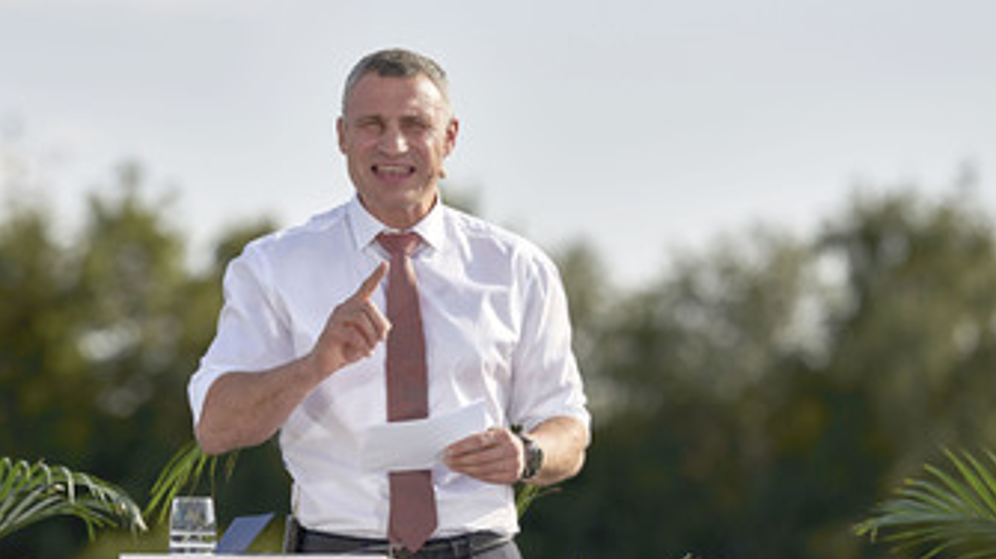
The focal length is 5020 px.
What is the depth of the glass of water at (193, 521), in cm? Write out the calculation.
Edges: (192, 496), (192, 553)
Physical span: about 8.5 cm
Span in pixels = 553 - 496 = 57 px
Distance = focal length * physical span / span in pixels = 5020 * 8.5 / 57 = 748.6 cm
